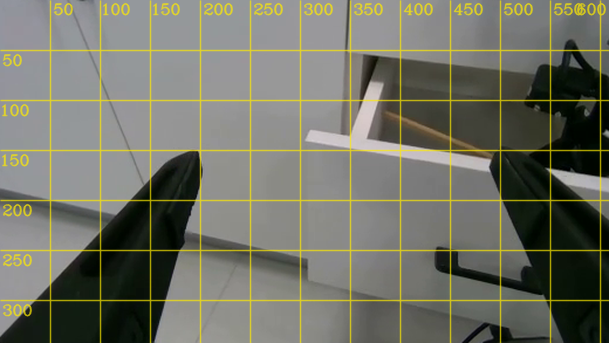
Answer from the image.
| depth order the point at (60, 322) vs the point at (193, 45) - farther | The point at (193, 45). |
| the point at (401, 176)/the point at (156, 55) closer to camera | The point at (401, 176). |
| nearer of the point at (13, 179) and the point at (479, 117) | The point at (479, 117). |
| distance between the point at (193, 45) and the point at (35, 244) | 69.2cm. |
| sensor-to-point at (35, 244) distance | 89.2cm. |
